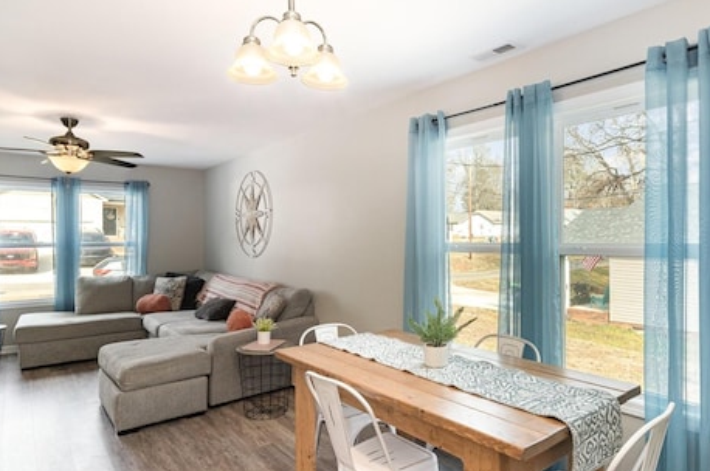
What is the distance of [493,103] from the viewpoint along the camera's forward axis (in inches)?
110

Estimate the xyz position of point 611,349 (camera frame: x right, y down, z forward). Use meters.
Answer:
(1.39, 0.62, 2.27)

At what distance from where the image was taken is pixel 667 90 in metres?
1.89

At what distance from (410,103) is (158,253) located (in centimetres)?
498

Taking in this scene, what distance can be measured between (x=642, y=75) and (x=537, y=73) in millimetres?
599

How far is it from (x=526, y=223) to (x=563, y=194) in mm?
281

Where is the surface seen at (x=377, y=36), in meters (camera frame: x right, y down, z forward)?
(0.14, -1.09, 2.47)

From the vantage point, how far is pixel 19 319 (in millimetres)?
5464

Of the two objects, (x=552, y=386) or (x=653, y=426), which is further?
(x=552, y=386)

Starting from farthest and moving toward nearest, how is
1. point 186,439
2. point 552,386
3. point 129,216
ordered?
point 129,216 → point 186,439 → point 552,386

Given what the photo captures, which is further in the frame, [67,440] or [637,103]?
[67,440]

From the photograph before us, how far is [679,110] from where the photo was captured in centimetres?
185

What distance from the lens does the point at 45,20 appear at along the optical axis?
7.86 feet

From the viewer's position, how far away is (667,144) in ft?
6.19

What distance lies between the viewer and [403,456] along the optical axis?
76.0 inches

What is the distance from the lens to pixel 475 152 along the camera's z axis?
305cm

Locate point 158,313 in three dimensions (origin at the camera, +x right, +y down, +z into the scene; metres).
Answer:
(-2.38, 0.97, 5.67)

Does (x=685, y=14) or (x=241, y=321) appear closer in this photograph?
(x=685, y=14)

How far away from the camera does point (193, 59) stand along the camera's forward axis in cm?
285

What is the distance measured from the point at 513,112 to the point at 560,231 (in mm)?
746

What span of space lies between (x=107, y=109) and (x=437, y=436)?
372 centimetres

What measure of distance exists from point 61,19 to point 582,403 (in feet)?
9.65

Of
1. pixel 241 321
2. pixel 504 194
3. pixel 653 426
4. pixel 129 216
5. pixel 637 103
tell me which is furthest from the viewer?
pixel 129 216
